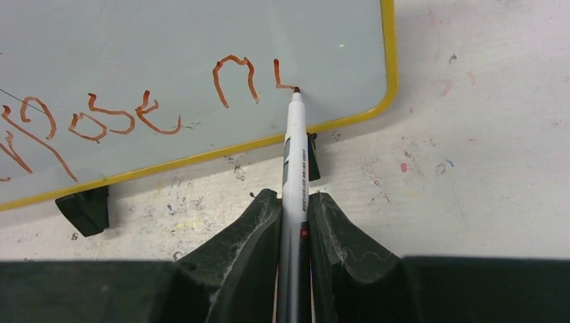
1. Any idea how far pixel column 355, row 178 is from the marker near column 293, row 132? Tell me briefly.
Estimated: 2.7 inches.
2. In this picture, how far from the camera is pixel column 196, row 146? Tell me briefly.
It's about 7.8 inches away.
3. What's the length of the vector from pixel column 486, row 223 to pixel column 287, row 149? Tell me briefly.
Just about 4.6 inches.
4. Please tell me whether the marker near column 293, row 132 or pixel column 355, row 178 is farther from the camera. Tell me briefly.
Looks like pixel column 355, row 178.
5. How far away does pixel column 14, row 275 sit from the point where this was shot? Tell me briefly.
1.3 inches, roughly.
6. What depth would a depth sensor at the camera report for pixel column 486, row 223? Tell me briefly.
7.4 inches from the camera.
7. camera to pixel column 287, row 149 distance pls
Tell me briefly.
The camera is 6.0 inches from pixel column 287, row 149.
